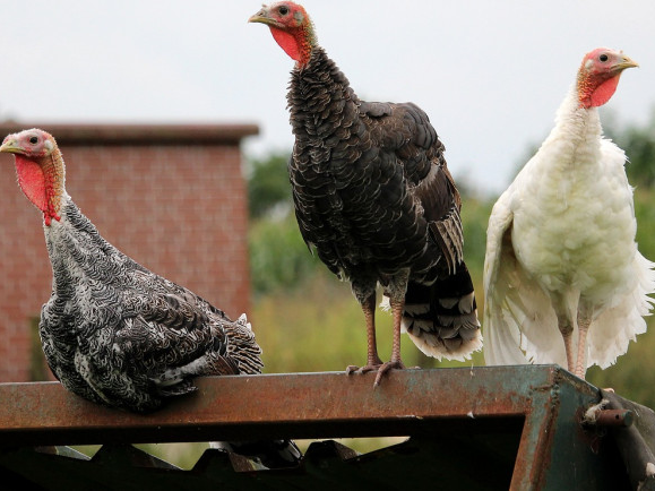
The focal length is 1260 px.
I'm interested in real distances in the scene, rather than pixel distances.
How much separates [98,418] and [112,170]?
1323 centimetres

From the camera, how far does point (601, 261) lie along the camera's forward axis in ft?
19.6

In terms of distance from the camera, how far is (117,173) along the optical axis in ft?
56.8

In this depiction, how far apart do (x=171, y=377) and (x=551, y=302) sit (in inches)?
111

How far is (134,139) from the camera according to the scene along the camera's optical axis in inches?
679

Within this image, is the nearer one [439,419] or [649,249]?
[439,419]

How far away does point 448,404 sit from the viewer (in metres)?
3.73

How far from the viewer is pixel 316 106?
5028mm

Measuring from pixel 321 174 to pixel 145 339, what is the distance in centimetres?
109

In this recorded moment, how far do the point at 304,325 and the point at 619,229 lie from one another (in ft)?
38.5

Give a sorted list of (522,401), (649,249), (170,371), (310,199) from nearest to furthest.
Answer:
(522,401), (170,371), (310,199), (649,249)

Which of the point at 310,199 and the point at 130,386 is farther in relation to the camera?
the point at 310,199

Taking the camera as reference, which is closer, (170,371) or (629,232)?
(170,371)

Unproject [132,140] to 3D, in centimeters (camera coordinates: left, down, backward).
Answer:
(267, -144, -1730)

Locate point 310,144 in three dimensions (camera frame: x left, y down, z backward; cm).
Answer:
(7, -41, -503)

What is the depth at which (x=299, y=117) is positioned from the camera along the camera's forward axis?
5.07m

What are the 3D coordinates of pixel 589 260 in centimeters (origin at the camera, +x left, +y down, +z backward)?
(-125, 7, -597)

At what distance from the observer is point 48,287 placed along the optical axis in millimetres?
16871

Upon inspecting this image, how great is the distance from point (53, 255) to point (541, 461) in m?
1.98

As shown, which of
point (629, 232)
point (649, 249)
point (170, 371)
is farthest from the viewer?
point (649, 249)

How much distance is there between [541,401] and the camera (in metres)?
3.50

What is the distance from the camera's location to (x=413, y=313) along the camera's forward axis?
5945 mm

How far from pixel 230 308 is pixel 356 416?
44.5 ft
